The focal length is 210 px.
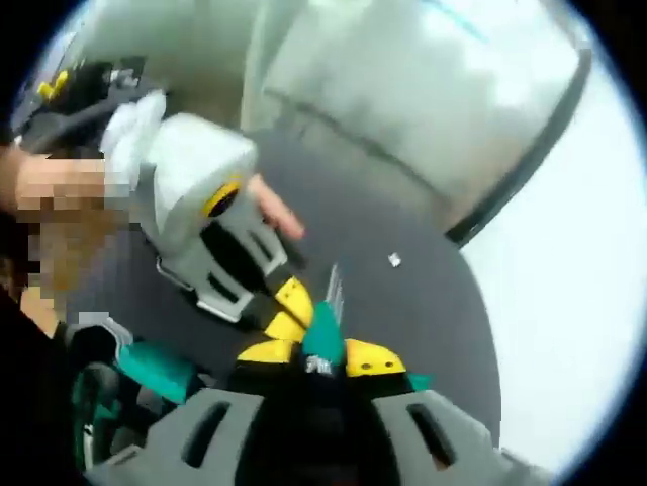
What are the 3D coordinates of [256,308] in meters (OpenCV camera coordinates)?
(-0.045, 0.046, 0.141)

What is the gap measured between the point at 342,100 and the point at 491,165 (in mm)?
455

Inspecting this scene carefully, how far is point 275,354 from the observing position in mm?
85

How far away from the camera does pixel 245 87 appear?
0.432 metres

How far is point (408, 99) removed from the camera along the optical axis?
0.395 m

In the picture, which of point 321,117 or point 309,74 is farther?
point 321,117

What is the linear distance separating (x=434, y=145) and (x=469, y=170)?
0.137 metres

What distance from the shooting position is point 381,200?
0.435 m

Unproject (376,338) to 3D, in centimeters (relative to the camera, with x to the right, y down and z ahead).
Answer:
(5.8, 10.0, 20.2)

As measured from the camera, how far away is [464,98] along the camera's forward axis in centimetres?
34.7

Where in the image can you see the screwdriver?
(325, 329)

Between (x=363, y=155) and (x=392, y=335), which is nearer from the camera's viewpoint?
(x=392, y=335)

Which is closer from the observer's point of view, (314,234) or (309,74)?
(314,234)

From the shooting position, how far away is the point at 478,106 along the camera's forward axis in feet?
1.137

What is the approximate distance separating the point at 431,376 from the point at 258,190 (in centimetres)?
27.8

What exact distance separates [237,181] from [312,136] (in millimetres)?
484

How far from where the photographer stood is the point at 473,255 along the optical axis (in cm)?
52.8

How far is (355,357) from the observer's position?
3.35 inches
